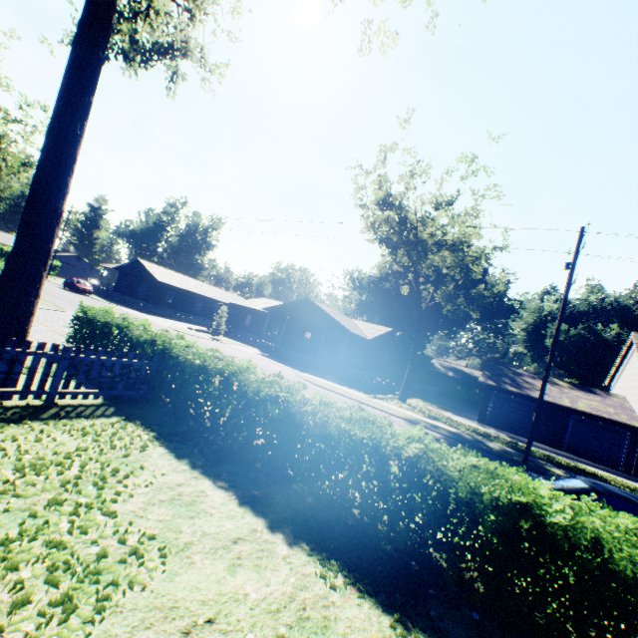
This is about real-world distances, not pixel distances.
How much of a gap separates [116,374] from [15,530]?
15.8 feet

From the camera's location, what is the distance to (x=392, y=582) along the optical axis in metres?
4.41

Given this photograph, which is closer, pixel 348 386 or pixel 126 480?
pixel 126 480

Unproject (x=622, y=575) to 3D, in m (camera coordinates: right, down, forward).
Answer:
(3.55, 3.01, 3.73)

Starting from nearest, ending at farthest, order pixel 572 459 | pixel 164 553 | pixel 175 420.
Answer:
pixel 164 553
pixel 175 420
pixel 572 459

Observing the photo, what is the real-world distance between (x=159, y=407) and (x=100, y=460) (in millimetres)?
3414

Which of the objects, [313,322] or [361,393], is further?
[313,322]

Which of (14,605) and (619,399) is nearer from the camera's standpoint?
(14,605)

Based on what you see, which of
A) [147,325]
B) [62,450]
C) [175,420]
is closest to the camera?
[62,450]

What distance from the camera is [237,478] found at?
602cm

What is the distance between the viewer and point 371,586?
411 cm

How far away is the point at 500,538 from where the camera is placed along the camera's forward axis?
14.1 ft

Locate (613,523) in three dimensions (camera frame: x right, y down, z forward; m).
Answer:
(3.81, 2.65, 4.12)

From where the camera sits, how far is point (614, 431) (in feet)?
77.0

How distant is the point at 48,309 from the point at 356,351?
26.0 meters

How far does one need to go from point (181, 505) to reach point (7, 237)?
90232 millimetres

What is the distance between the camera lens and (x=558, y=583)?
13.2 ft

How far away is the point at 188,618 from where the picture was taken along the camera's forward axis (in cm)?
310

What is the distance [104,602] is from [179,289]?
156 feet

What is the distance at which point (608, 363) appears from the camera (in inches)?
1923

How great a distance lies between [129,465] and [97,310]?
8.10m

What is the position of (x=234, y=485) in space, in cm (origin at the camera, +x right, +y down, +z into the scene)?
(-152, 301, 574)

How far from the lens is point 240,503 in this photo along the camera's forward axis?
207 inches
